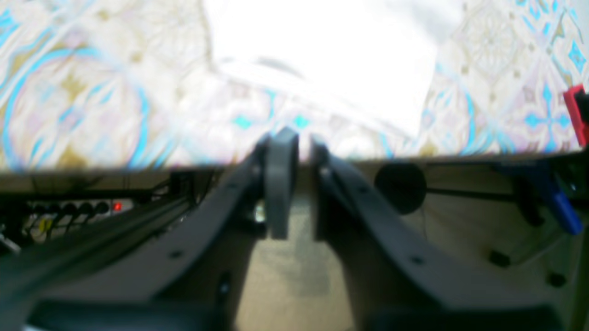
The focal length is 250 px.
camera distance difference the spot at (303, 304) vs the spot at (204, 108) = 709 mm.
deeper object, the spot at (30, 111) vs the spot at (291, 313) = The spot at (291, 313).
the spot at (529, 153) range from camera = 228 mm.
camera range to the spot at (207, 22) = 174 mm.
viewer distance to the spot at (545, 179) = 297 mm.
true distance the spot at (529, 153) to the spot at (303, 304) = 840 mm.
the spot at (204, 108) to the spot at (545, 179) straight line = 387 mm.
